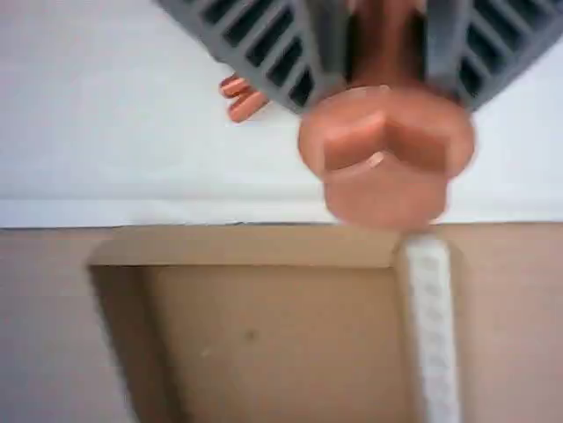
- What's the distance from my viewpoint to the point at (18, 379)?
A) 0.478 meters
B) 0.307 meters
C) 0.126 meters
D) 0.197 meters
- B
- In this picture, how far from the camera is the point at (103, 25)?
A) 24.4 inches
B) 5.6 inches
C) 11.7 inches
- C
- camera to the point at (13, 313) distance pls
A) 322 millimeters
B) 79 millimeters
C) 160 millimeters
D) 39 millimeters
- A
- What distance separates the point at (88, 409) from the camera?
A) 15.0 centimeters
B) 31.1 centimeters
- B
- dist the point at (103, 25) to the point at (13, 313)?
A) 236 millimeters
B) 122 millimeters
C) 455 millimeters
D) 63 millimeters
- A
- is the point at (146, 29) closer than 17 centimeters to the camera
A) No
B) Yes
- A
